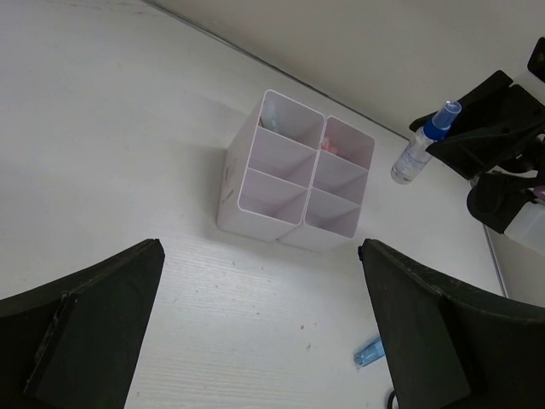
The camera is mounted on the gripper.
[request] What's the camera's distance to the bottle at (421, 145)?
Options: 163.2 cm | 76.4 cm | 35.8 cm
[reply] 35.8 cm
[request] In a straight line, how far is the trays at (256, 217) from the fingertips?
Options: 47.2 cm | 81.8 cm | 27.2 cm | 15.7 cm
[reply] 27.2 cm
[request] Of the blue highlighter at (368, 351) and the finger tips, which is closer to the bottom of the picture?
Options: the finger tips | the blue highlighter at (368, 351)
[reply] the blue highlighter at (368, 351)
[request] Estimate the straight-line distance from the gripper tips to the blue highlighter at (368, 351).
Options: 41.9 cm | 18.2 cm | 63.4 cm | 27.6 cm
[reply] 41.9 cm
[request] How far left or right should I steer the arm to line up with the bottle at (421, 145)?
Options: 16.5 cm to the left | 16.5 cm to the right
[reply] 16.5 cm to the right
